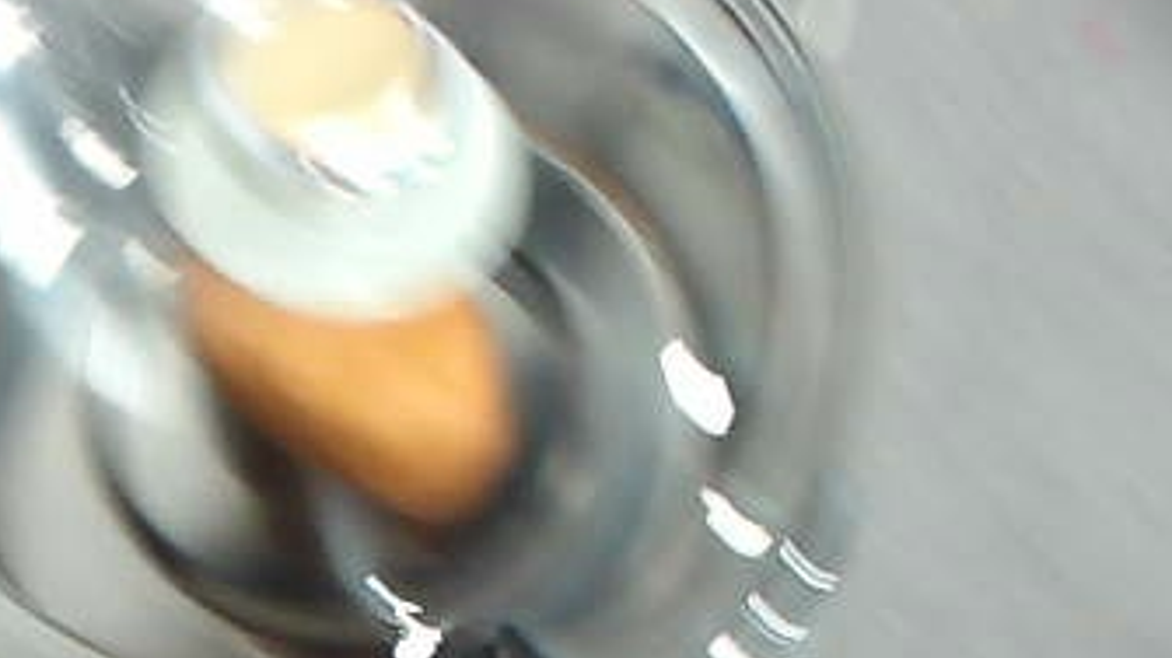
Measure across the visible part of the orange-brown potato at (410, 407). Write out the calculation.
True span ≈ 7.4 cm
Opposite edges: (219, 384), (514, 421)
Span in pixels = sqrt((514 - 219)^2 + (421 - 384)^2) = 297 px
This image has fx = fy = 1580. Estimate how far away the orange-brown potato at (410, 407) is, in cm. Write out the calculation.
Depth = focal length * true span / span in pixels = 1580 * 7.4 / 297 = 39.4 cm
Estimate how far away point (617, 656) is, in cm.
32.2
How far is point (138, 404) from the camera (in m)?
0.43
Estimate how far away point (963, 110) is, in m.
0.54
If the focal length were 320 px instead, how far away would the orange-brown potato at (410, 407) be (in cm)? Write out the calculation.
Depth = focal length * true span / span in pixels = 320 * 7.4 / 297 = 8.0 cm
